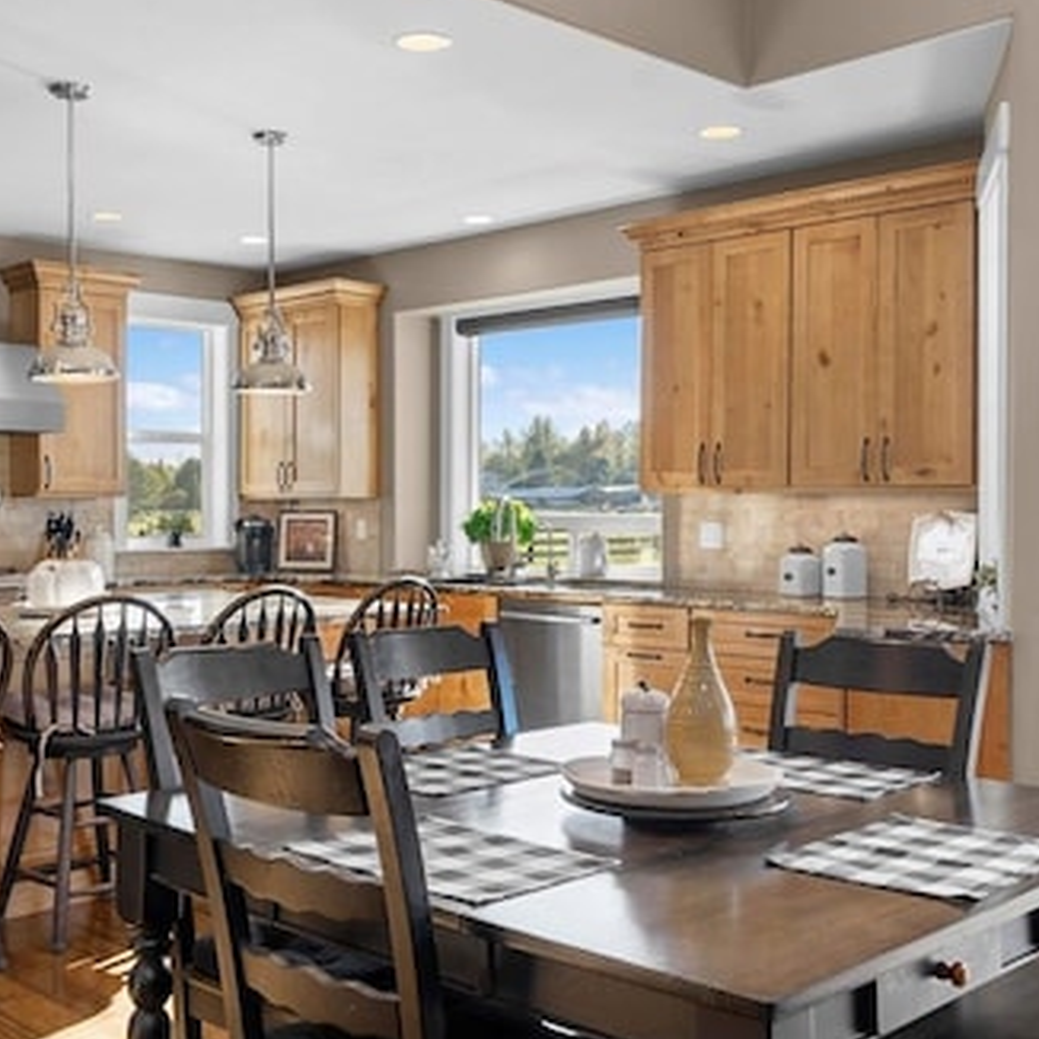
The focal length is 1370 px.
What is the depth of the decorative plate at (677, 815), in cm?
207.8
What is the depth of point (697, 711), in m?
2.13
